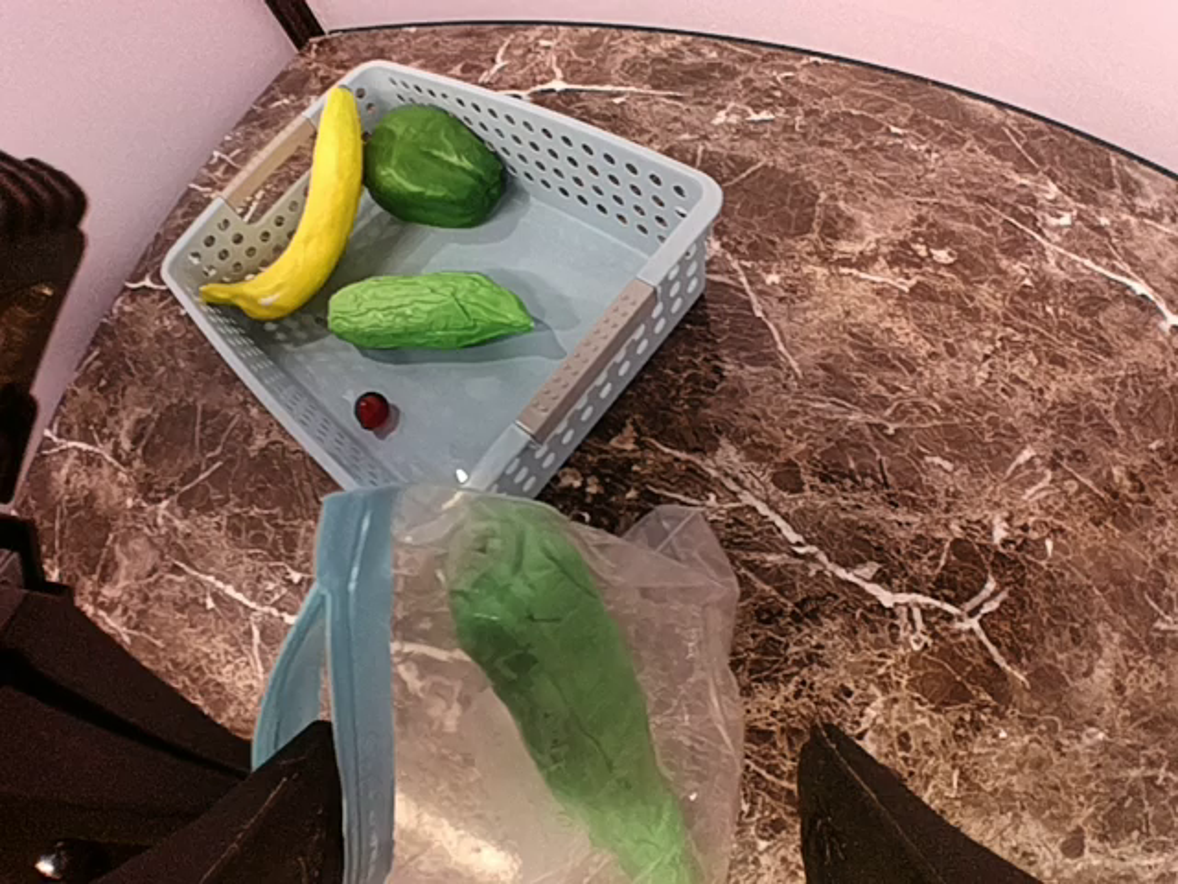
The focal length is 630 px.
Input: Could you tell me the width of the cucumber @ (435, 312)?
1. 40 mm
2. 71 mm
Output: 1
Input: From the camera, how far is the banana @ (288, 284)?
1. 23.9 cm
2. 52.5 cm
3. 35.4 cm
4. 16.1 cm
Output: 3
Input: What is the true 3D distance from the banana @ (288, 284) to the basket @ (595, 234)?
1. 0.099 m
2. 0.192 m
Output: 2
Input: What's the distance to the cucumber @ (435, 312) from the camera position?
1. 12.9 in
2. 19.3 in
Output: 1
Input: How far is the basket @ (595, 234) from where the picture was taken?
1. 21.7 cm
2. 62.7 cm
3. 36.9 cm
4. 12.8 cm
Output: 3
